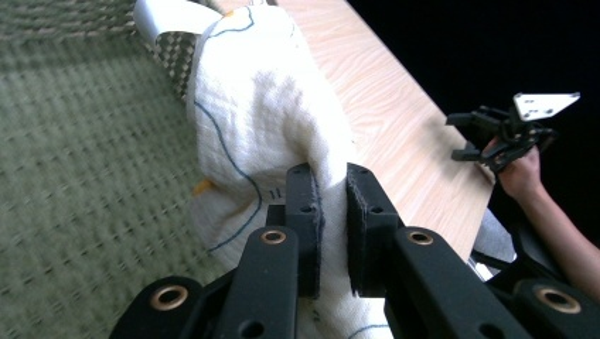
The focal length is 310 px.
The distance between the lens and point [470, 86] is 93.0 cm.
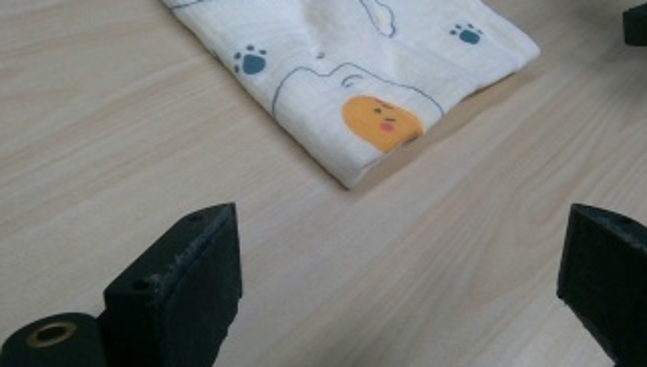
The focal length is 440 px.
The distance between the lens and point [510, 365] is 14.2 cm.
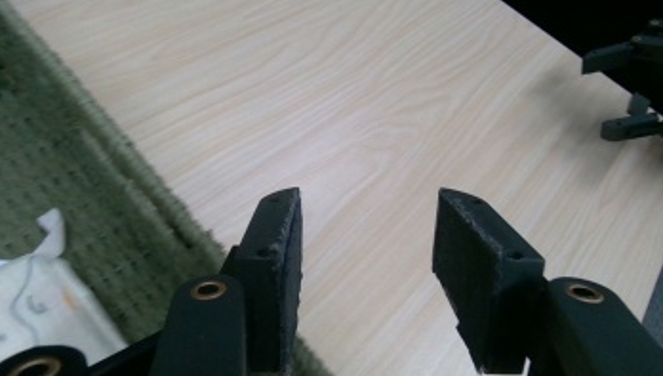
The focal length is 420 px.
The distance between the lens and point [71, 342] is 19.8 cm.
